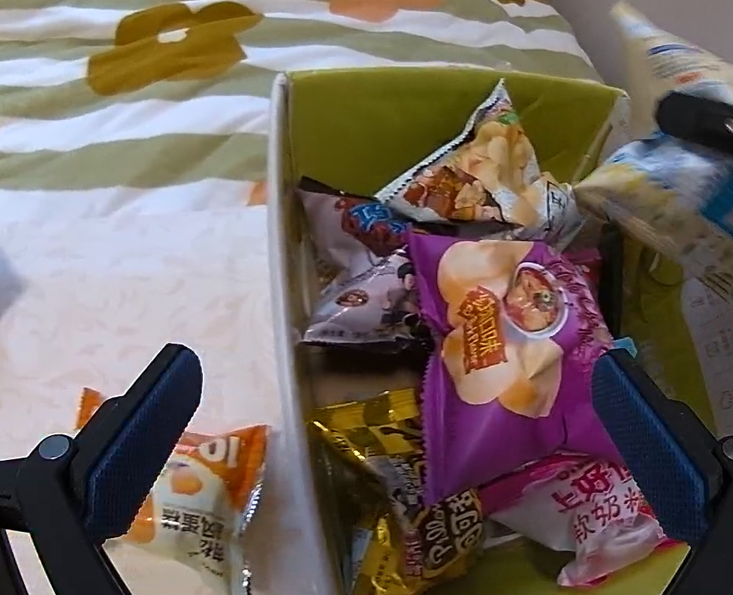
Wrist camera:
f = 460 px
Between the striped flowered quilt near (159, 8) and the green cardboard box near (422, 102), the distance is 63.4 cm.
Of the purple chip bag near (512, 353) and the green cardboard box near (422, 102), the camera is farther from the green cardboard box.
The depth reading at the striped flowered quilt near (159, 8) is 61.5 cm.
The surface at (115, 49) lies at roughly 58.3 cm from the camera.
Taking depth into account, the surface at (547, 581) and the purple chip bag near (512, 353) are 15.9 cm apart.
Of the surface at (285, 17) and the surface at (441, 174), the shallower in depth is the surface at (441, 174).
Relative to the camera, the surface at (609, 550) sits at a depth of 18.0 cm.
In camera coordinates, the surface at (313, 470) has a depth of 16.7 cm.
